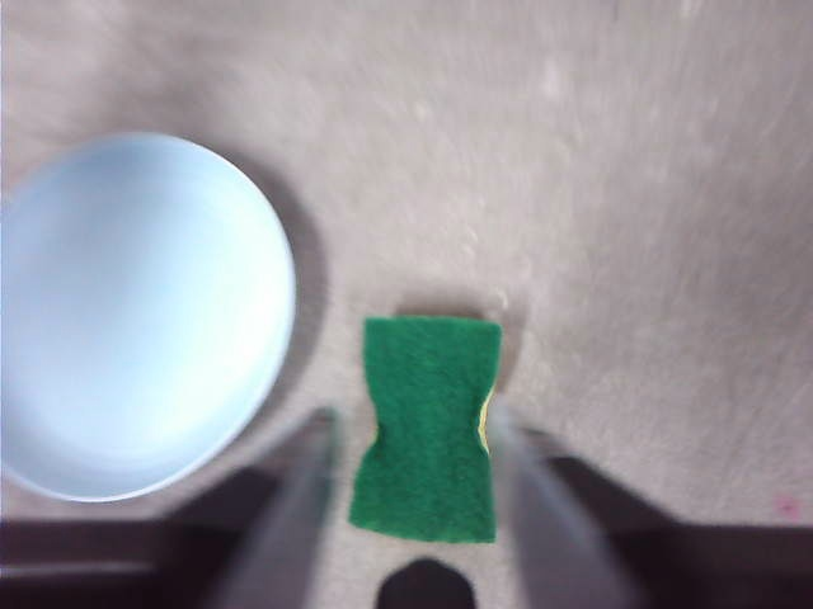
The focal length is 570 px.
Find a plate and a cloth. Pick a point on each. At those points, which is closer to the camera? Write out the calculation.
Plate: at (134, 314), depth ≈ 32.4 cm
Cloth: at (428, 428), depth ≈ 25.8 cm
Depths: 25.8 < 32.4
Closer to the camera: cloth
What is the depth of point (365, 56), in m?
0.348
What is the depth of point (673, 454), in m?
0.271
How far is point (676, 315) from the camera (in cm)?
28.6
